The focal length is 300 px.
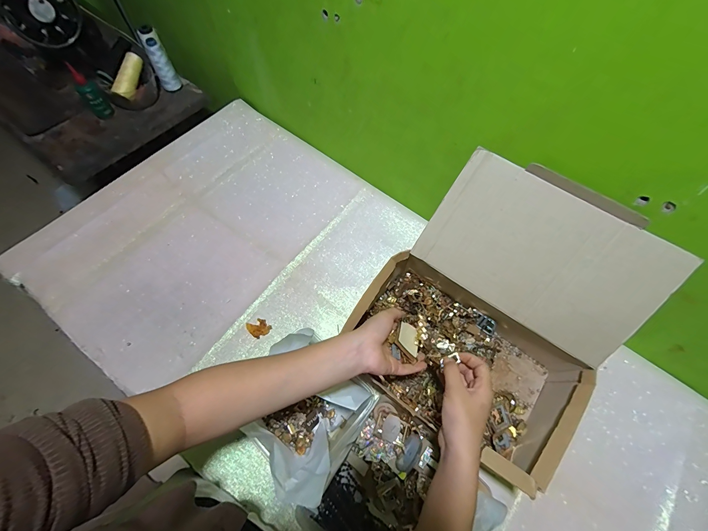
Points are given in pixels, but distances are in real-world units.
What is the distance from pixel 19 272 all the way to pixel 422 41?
79.7 centimetres

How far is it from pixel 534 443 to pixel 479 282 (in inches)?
9.67

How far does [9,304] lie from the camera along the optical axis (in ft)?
4.25

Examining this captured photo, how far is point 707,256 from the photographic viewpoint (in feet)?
1.23

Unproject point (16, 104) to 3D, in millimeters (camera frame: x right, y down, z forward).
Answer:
(-852, -408, 770)

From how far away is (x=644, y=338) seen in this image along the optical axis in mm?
508

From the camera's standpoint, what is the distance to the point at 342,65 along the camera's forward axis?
0.52 m

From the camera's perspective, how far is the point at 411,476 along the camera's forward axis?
1.390 ft

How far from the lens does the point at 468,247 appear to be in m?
0.48

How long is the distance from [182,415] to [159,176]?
562mm

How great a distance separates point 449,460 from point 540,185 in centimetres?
37.5

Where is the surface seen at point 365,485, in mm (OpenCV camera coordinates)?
(16, 328, 454)

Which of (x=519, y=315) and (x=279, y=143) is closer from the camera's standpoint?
(x=519, y=315)

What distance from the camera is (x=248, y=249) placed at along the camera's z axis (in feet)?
1.99

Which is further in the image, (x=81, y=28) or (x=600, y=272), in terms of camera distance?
(x=81, y=28)

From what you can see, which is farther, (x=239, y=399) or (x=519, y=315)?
(x=519, y=315)

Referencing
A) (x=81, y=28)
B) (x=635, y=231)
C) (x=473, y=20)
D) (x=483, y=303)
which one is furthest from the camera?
(x=81, y=28)

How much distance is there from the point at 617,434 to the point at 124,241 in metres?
0.95

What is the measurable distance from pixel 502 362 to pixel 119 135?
948 mm

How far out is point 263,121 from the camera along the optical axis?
2.431ft

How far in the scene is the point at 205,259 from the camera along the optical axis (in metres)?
0.60

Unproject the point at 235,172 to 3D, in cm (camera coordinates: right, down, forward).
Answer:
(-27.0, -21.3, 69.4)

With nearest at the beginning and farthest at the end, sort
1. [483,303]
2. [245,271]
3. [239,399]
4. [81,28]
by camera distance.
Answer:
[239,399]
[483,303]
[245,271]
[81,28]
